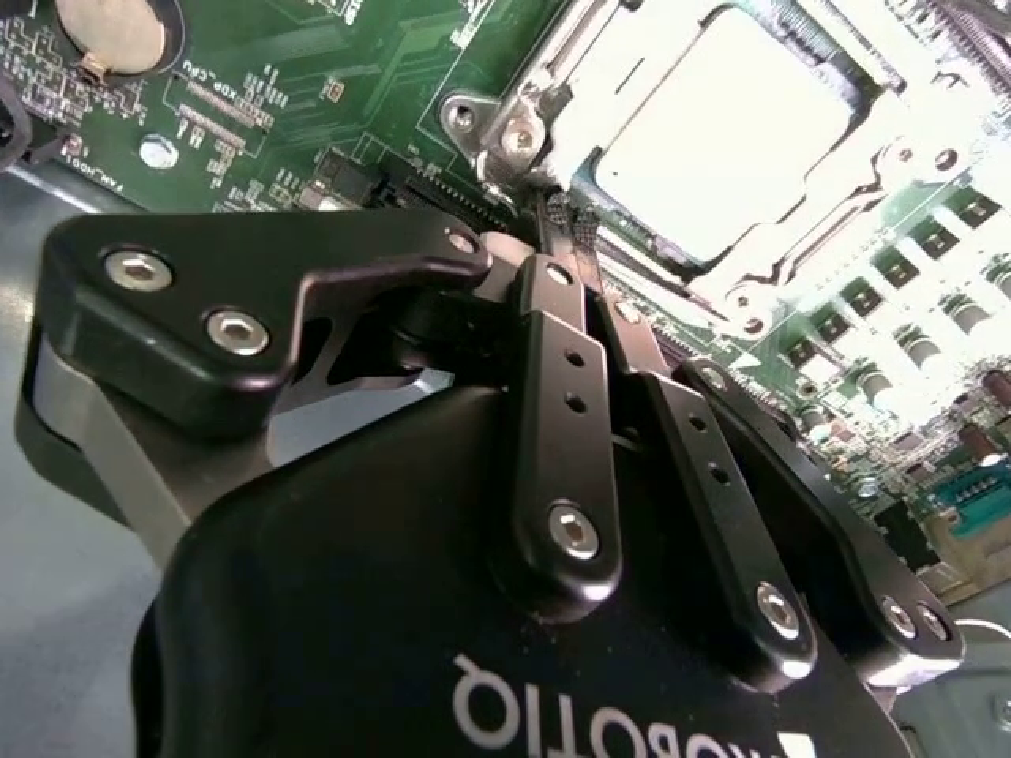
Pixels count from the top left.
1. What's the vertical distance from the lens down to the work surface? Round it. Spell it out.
Thirteen centimetres
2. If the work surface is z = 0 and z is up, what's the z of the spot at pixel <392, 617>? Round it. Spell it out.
Ten centimetres
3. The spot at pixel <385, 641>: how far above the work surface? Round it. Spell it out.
Eleven centimetres
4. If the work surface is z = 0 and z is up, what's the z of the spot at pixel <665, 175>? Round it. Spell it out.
Zero centimetres
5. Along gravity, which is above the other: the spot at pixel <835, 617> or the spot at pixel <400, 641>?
The spot at pixel <400, 641>
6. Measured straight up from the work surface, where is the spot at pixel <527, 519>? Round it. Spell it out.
Nine centimetres
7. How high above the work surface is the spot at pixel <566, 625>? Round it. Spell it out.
Ten centimetres
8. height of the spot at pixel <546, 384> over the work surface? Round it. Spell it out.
Six centimetres
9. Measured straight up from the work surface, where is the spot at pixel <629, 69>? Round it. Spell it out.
Zero centimetres
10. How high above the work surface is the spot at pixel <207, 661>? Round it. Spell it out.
Eleven centimetres
